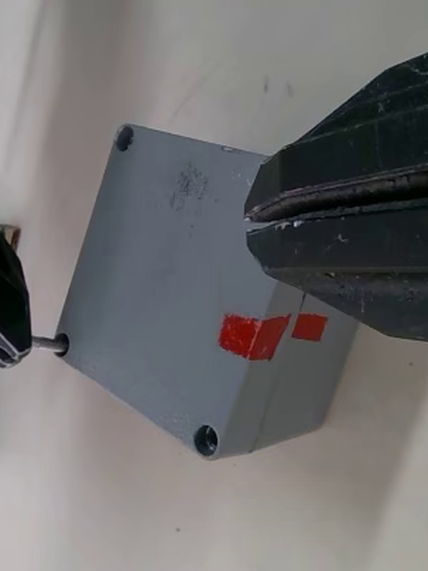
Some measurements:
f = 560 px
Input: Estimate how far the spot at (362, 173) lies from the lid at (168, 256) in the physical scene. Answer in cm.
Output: About 9cm
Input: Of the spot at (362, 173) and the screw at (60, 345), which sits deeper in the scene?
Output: The screw at (60, 345)
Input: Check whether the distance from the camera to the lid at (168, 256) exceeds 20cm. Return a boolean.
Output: False
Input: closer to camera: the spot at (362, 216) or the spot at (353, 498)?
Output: The spot at (362, 216)
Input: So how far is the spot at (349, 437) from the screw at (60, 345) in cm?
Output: About 9cm
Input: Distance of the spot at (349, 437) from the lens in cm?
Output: About 17cm
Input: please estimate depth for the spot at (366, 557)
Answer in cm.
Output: About 16cm
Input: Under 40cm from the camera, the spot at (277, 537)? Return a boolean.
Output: True
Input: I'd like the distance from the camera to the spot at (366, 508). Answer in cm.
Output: About 16cm
